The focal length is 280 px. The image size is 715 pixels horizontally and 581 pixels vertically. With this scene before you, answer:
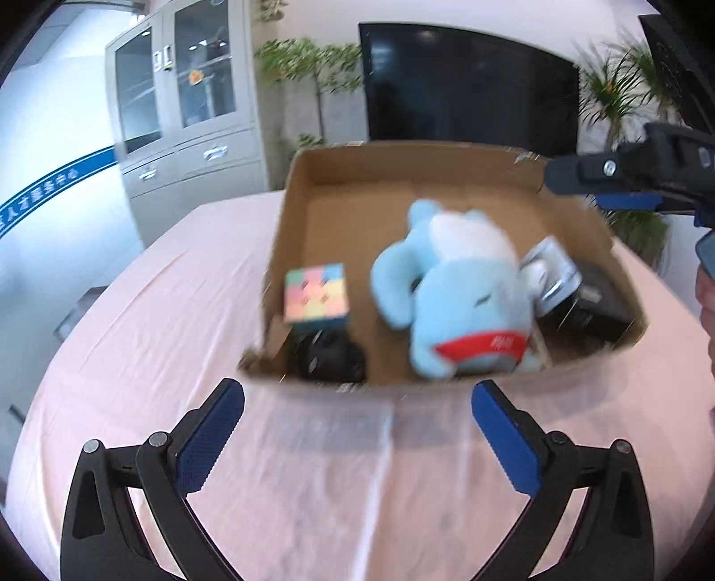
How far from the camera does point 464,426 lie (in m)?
0.21

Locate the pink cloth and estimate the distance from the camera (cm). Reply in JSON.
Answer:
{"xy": [179, 335], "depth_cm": 32.3}

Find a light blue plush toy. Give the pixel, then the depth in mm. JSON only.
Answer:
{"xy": [469, 291], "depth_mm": 200}

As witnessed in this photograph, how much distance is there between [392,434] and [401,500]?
6.1 centimetres

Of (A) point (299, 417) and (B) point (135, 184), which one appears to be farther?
(B) point (135, 184)

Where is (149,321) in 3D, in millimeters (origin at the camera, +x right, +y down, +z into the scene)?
(-329, 39, 350)

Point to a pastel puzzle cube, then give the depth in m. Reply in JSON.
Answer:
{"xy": [317, 293], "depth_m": 0.238}

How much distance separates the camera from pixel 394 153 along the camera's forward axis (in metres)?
0.37

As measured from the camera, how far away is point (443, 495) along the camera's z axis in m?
0.17

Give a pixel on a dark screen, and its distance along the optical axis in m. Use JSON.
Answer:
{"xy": [469, 85], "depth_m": 0.835}

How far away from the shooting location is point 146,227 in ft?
3.72

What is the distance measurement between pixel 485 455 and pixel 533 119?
1.37 metres

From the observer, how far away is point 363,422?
228mm

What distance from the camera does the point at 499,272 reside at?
20.7 centimetres

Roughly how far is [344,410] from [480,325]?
0.14 meters

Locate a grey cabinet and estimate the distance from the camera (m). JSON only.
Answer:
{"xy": [188, 112], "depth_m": 0.921}

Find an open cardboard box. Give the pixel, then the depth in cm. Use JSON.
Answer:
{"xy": [402, 150], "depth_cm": 36.2}

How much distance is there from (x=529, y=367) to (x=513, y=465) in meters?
0.16

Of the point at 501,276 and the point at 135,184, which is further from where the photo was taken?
the point at 135,184

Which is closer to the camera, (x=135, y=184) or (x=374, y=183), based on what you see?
(x=374, y=183)

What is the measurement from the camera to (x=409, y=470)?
0.613 ft

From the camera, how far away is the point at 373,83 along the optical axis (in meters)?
0.86

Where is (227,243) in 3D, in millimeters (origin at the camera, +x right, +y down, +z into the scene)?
(-276, -114, 542)
